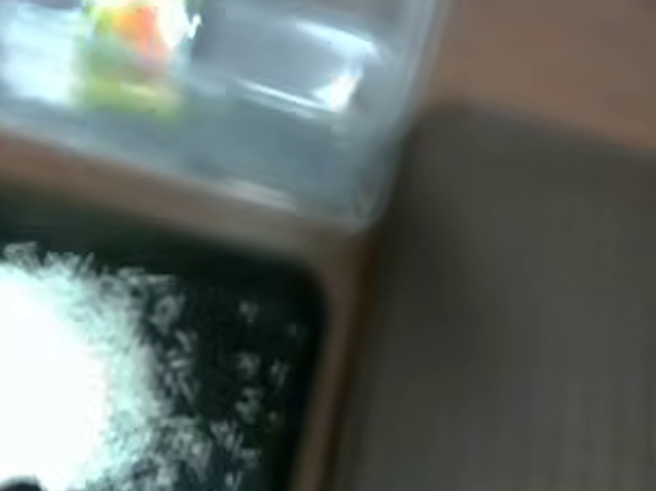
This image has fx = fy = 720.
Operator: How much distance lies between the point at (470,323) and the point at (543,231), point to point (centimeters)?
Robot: 7.7 centimeters.
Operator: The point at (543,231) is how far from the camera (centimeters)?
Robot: 41.3 centimeters.
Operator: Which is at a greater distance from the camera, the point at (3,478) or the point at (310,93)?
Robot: The point at (310,93).
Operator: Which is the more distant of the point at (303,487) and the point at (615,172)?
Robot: The point at (615,172).
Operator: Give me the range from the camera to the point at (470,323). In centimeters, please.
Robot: 38.2 centimeters.
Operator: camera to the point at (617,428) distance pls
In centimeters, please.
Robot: 36.9 centimeters.
